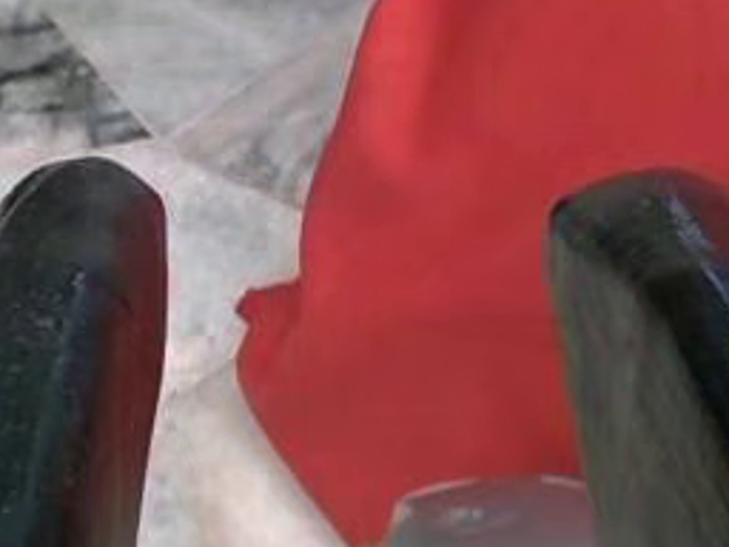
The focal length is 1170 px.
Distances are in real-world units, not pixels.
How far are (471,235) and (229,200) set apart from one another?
0.987 feet

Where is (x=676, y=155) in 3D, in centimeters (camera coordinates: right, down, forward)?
(9.2, -3.6, 34.7)

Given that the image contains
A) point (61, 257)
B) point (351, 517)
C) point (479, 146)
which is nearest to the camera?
point (61, 257)

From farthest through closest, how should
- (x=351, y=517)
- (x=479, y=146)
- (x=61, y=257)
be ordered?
(x=351, y=517), (x=479, y=146), (x=61, y=257)

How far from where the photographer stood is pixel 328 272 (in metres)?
0.47

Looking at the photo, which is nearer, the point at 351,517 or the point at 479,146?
the point at 479,146

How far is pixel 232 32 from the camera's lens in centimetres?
73.6

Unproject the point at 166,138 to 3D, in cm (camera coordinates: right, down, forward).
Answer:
(-12.3, -8.4, 70.3)

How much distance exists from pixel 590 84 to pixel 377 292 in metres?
0.13

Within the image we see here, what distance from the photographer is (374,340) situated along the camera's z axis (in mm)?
466

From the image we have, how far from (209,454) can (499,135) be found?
0.29 metres

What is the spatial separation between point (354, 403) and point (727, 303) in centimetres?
42.6

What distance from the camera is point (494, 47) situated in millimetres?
392

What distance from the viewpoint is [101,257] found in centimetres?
7.9

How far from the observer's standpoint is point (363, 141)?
44.3 cm

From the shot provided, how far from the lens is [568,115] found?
1.223ft

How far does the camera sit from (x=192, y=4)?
74.7cm

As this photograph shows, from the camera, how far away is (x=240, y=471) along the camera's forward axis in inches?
24.17

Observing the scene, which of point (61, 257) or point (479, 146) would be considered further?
point (479, 146)

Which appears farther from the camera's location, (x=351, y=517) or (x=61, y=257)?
(x=351, y=517)

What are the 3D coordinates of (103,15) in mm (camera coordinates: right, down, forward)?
(-174, -172, 745)

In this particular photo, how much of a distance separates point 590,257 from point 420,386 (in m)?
0.36

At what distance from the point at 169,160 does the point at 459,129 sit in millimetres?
328
